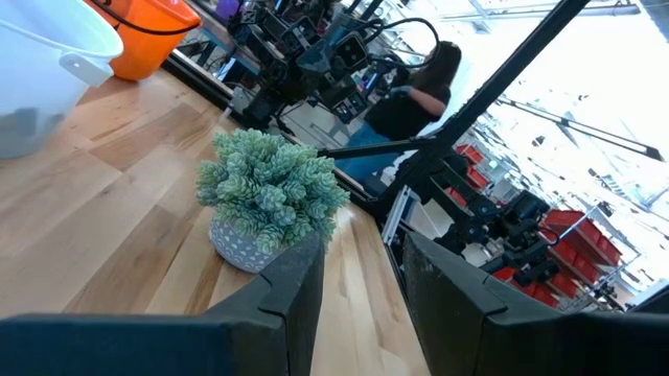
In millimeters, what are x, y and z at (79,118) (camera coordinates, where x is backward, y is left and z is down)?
(-373, 286, -81)

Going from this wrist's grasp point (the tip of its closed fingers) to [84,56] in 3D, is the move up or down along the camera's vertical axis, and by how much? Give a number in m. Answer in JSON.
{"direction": "up", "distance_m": 0.115}

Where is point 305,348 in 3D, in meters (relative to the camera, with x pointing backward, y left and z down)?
(-0.075, 0.007, 0.035)

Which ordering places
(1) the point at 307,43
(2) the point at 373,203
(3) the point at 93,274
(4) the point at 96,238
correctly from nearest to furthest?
(3) the point at 93,274
(4) the point at 96,238
(1) the point at 307,43
(2) the point at 373,203

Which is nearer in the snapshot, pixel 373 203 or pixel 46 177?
pixel 46 177

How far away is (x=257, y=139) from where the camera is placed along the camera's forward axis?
0.31m

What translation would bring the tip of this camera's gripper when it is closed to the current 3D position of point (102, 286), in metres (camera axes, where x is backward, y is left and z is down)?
(-0.135, 0.181, 0.051)

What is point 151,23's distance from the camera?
446mm

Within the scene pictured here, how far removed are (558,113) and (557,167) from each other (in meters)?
0.71

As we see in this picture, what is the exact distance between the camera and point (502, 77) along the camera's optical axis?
71.9 centimetres

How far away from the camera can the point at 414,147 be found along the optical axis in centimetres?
77.0

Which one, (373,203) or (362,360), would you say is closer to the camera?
(362,360)

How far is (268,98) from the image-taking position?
0.70 meters

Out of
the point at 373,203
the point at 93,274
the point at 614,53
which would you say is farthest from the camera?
the point at 614,53

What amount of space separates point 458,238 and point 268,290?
908 millimetres

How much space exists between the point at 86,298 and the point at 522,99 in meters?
5.45

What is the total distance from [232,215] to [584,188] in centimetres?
506.6

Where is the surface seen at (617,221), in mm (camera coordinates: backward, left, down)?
(-4024, -3373, 373)

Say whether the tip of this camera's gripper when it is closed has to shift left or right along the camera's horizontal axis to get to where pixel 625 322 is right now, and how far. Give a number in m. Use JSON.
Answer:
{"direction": "right", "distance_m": 0.021}

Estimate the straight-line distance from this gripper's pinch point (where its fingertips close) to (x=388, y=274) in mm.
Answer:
539

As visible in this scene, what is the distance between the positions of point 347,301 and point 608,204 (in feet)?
16.03

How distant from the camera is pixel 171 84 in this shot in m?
0.63

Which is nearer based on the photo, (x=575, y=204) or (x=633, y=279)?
(x=633, y=279)

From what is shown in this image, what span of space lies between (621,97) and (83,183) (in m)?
5.07

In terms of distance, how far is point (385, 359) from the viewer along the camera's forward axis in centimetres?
41.2

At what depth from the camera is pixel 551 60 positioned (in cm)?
429.0

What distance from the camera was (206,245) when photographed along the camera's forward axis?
1.157 feet
